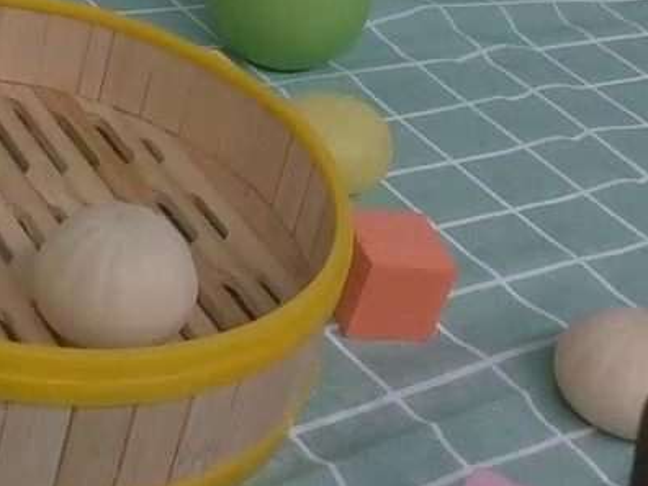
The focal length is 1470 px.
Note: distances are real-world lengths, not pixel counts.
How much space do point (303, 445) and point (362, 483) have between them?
0.023 metres

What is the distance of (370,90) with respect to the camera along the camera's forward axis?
74.2cm

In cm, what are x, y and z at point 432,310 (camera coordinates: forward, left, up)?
(54.8, -3.9, -2.4)

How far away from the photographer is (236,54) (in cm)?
72.0

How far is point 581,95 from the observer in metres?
0.815

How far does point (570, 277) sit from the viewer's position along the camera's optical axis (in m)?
0.640

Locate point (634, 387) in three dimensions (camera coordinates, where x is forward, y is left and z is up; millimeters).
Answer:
(524, -104, -48)

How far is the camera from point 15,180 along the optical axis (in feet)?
1.726

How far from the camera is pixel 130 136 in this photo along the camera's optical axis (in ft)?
1.878

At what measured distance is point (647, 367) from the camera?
52.6cm

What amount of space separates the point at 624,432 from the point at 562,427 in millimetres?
22

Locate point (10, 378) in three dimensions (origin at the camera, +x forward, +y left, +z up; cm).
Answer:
(38.9, 8.3, -3.6)

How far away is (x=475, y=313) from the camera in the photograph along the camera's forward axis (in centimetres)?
59.2

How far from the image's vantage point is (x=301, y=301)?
0.448m

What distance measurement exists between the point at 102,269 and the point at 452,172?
0.280 metres
